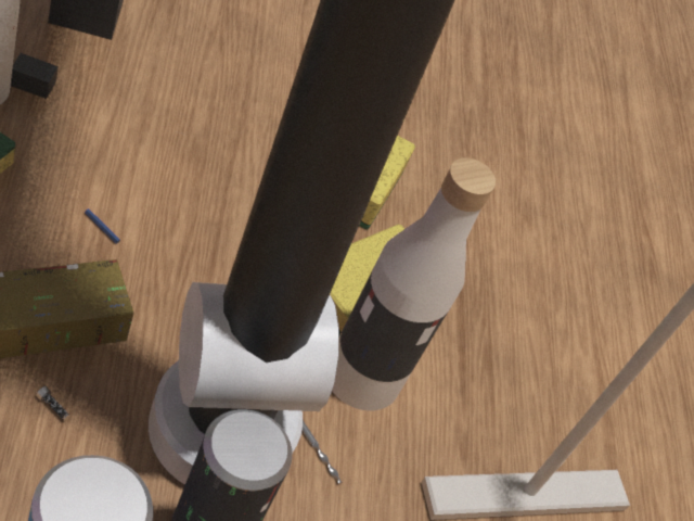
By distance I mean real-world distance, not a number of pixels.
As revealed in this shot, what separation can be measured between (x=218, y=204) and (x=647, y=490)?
40.7 centimetres

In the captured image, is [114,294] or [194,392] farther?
[114,294]

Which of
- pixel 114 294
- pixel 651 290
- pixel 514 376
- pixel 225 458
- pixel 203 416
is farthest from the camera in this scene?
pixel 651 290

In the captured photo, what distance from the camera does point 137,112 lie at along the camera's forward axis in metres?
1.03

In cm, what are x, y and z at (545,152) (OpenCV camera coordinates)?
(18.8, -10.2, 115.8)

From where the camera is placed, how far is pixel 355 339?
2.853 ft

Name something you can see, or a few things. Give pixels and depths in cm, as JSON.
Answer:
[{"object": "bolt", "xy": [52, 403], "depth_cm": 83.4}, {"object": "block", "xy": [34, 75], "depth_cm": 100.1}]

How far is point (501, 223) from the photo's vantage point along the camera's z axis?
1081 mm

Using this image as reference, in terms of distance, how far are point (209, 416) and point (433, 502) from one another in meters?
0.18

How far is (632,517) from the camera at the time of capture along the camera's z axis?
92.4 cm

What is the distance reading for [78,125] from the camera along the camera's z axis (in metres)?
1.01

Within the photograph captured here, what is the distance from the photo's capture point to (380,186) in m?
1.01

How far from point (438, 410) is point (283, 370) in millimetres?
216

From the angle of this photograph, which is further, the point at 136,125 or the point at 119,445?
the point at 136,125

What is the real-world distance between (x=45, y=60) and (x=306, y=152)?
0.49 meters

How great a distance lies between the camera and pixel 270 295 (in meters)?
0.70

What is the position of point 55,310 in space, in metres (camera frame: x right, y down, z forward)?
(-0.201, 0.035, 0.845)

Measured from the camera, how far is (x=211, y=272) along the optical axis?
0.95m
